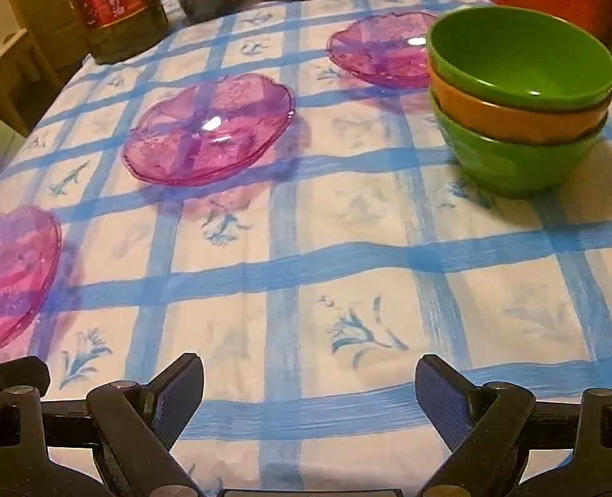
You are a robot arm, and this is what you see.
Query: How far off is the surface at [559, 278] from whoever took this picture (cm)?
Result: 29.8 centimeters
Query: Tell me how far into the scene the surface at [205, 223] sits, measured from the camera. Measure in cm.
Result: 40.4 centimeters
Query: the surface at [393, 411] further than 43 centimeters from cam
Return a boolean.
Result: false
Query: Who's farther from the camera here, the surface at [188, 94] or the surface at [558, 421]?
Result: the surface at [188, 94]
